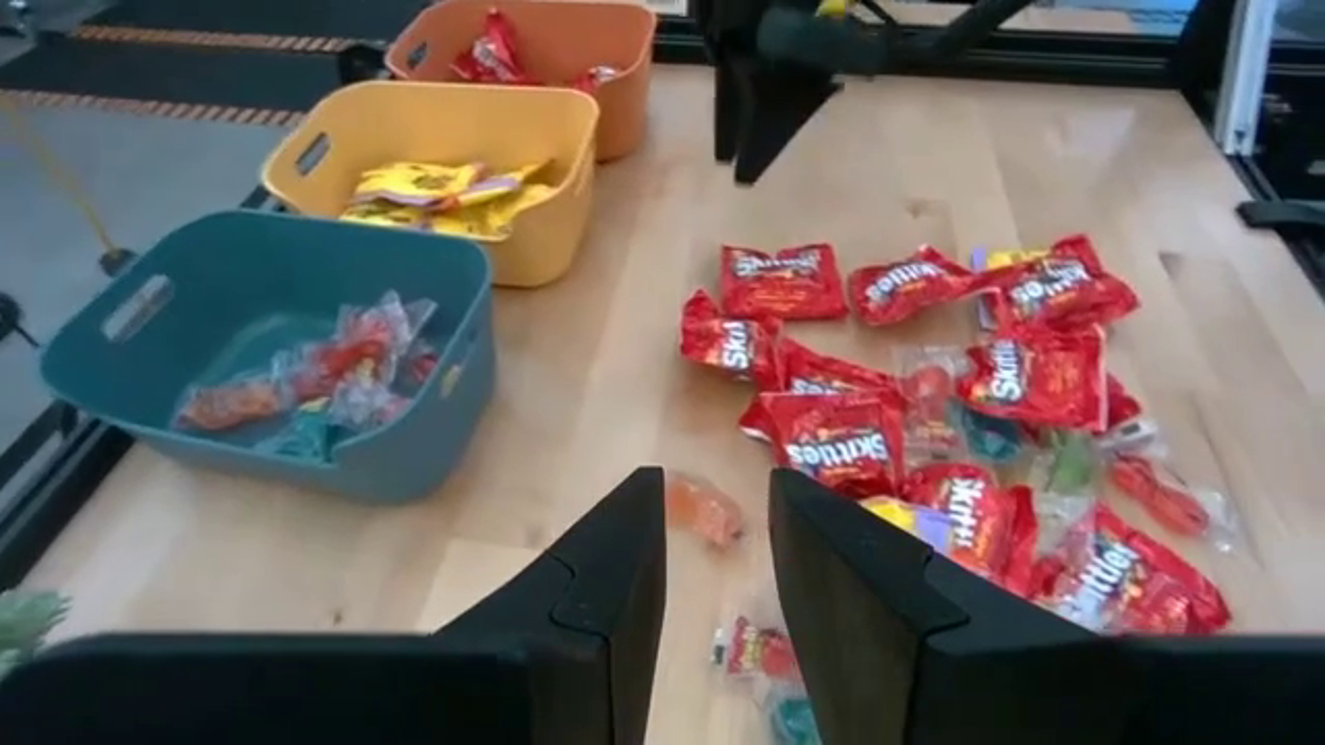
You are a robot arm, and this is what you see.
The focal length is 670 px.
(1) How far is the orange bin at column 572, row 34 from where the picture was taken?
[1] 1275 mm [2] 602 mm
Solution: 2
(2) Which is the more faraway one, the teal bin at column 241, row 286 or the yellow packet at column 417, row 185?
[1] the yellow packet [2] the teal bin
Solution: 1
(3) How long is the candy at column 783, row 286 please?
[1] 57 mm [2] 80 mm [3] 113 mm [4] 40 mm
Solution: 2
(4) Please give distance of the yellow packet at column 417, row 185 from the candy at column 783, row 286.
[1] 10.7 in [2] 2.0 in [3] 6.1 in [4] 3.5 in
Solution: 1
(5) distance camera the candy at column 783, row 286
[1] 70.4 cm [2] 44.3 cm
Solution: 2
